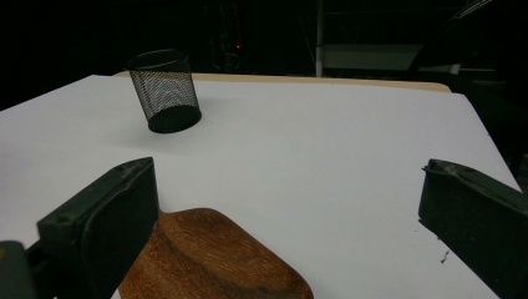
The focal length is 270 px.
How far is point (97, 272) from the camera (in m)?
0.061
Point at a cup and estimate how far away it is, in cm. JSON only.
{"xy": [158, 69], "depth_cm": 34.0}
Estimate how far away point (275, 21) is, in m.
1.857
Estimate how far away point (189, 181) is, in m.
0.295
